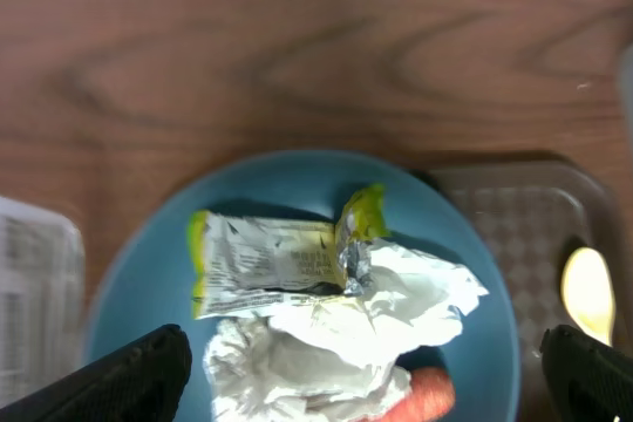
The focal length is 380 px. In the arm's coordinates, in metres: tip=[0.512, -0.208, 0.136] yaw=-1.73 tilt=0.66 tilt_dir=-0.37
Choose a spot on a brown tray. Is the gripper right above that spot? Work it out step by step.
Brown tray: pixel (540, 211)
Spot straight below the gripper: (332, 316)
Offset right in the picture ≈ 0.143 m
Offset up in the picture ≈ 0.064 m
Picture right, in the arm's axes = (cos(yaw), sin(yaw)) = (cos(-1.73), sin(-1.73)) = (-0.159, -0.987)
Picture up, in the arm's axes = (-sin(yaw), cos(yaw)) = (0.987, -0.159)
Move = offset right * picture right + offset up * picture up = 0.143 * (-0.159, -0.987) + 0.064 * (0.987, -0.159) = (0.040, -0.151) m
Goal = tip + move = (0.512, -0.208) + (0.040, -0.151) = (0.552, -0.359) m
Distance to move = sqrt(0.040^2 + (-0.151)^2) = 0.156 m
Lined up (within 0.02 m)? 0.156 >= 0.02, so no
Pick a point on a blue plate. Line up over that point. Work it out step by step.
Blue plate: pixel (293, 183)
Spot straight below the gripper: (332, 316)
Offset right in the picture ≈ -0.021 m
Offset up in the picture ≈ 0.068 m
Picture right, in the arm's axes = (cos(yaw), sin(yaw)) = (cos(-1.73), sin(-1.73)) = (-0.159, -0.987)
Picture up, in the arm's axes = (-sin(yaw), cos(yaw)) = (0.987, -0.159)
Move = offset right * picture right + offset up * picture up = -0.021 * (-0.159, -0.987) + 0.068 * (0.987, -0.159) = (0.070, 0.010) m
Goal = tip + move = (0.512, -0.208) + (0.070, 0.010) = (0.582, -0.198) m
Distance to move = sqrt(0.070^2 + 0.010^2) = 0.071 m
Lined up already (within 0.02 m)? 0.071 >= 0.02, so no
